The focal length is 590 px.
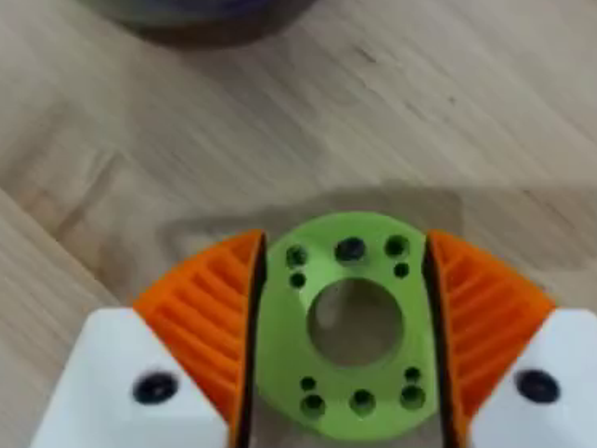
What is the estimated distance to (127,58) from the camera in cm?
25.4

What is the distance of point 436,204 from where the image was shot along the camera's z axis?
0.782 ft

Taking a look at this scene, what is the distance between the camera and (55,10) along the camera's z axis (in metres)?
0.258

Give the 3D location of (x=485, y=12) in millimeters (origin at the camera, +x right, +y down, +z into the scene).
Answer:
(77, -88, 240)

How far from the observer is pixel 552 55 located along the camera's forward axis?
0.237 m

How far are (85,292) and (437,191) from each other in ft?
0.503

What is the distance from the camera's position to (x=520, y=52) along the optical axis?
238 millimetres

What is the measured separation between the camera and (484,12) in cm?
24.0

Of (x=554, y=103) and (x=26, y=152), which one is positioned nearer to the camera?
(x=554, y=103)

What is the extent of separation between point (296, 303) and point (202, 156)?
7.5cm

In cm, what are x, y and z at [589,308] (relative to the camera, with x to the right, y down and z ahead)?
(11.8, 3.4, 23.1)

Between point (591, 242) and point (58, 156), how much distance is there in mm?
225

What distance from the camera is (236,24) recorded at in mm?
250

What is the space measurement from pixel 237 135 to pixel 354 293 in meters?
0.082

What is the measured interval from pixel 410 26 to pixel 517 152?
69 mm

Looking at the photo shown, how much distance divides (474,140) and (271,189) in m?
0.086

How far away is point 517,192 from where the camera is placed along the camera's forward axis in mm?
236

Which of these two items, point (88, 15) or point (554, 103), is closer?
point (554, 103)

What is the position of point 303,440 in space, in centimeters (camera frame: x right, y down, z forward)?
(0.2, 8.9, 23.9)

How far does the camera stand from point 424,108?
24.1 centimetres

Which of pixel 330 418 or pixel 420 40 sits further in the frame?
pixel 420 40
